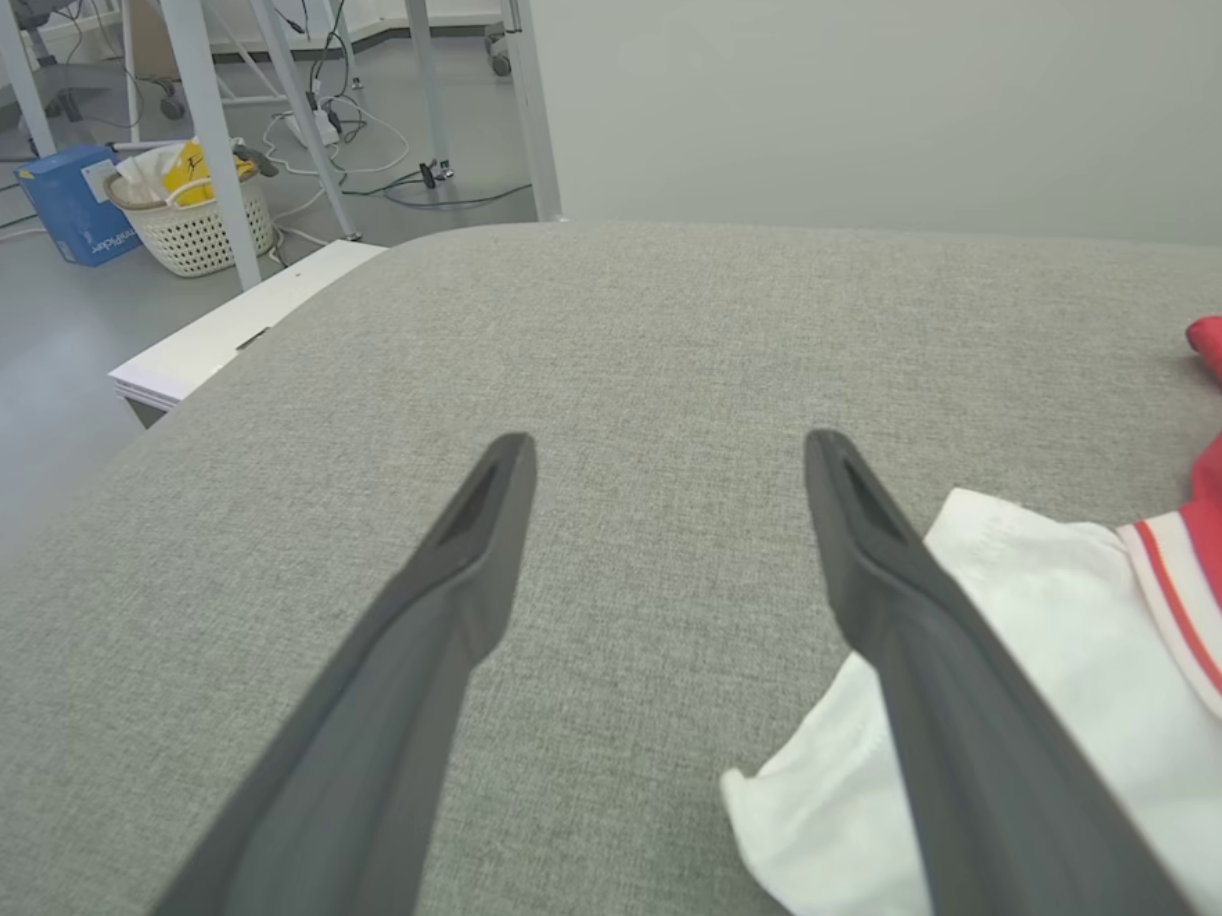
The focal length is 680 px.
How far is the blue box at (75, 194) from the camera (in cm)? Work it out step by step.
Actual span ≈ 22.0 cm
Endpoints: (59, 151), (102, 262)
Apparent span = √((102 - 59)² + (262 - 151)²) = 119 px
Distance = focal length × actual span / apparent span = 680 × 22.0 / 119 = 125.7 cm
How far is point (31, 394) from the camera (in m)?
1.056
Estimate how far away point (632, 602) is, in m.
0.198
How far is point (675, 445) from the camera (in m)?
0.246
